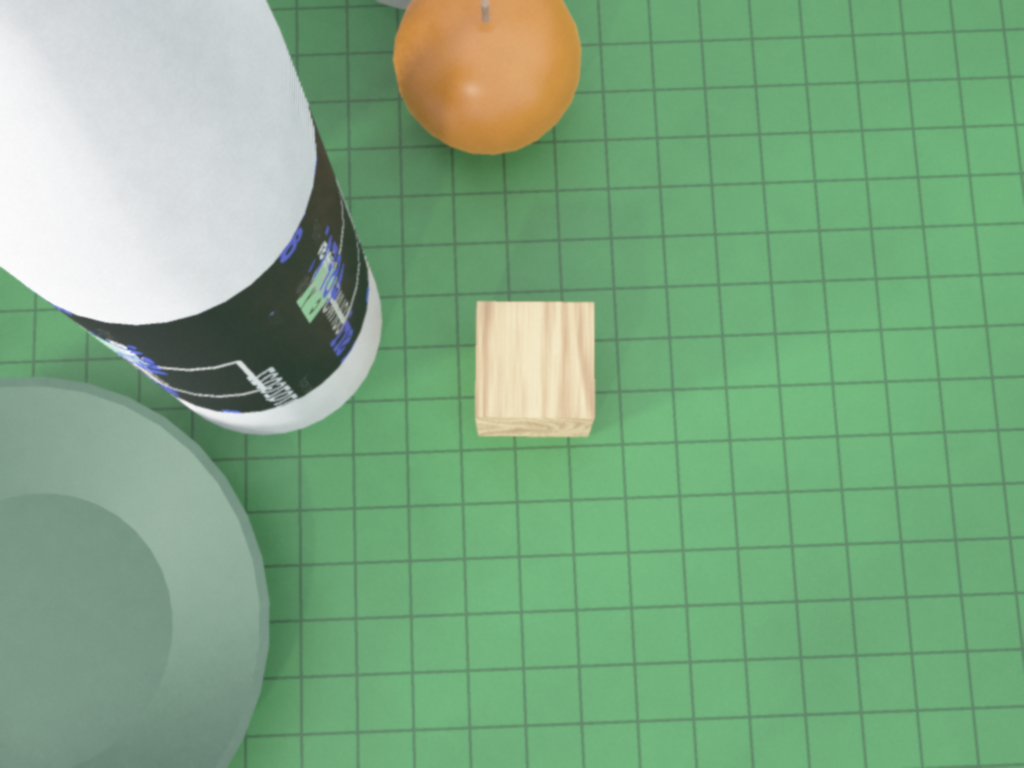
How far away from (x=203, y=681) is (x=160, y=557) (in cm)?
4.3

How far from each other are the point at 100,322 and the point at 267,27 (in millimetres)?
77

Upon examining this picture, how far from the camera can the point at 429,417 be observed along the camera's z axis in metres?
0.437

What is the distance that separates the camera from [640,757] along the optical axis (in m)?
0.416

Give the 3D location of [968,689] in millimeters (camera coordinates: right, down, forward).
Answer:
(144, 96, 420)

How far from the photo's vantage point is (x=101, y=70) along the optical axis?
0.219 m

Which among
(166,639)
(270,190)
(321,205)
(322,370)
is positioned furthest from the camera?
(166,639)

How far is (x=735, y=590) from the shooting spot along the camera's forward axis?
1.398 feet

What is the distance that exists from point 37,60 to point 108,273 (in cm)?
5.2

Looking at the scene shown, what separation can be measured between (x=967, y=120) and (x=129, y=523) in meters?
0.311

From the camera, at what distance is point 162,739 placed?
408 mm

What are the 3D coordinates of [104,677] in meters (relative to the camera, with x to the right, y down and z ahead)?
(-0.127, 0.092, 0.417)

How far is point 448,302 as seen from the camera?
1.460ft

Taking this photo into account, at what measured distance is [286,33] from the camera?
18.28 inches

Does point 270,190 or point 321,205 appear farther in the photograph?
point 321,205

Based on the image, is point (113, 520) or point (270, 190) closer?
point (270, 190)

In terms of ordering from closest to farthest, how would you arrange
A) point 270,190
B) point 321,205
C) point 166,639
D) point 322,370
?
point 270,190 < point 321,205 < point 322,370 < point 166,639

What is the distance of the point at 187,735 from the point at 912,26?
0.337m

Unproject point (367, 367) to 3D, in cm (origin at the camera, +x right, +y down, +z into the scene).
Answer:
(-4.7, -0.5, 43.6)

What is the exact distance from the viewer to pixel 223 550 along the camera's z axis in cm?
41.1

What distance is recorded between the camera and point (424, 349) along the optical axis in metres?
0.442

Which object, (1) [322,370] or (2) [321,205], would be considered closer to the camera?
(2) [321,205]

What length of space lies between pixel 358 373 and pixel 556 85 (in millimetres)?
110
